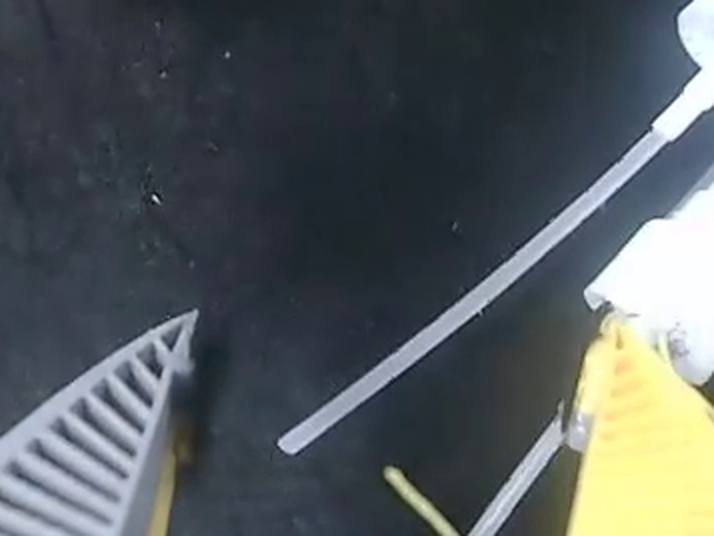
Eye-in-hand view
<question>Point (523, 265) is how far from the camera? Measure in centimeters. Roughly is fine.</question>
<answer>17cm</answer>
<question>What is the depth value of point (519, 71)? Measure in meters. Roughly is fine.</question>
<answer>0.17m</answer>
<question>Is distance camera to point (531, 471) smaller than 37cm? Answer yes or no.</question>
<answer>yes</answer>
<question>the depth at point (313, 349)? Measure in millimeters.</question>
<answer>167mm</answer>
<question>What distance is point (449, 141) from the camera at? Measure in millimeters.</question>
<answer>165mm</answer>
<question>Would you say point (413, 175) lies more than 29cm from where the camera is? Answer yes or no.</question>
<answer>no</answer>
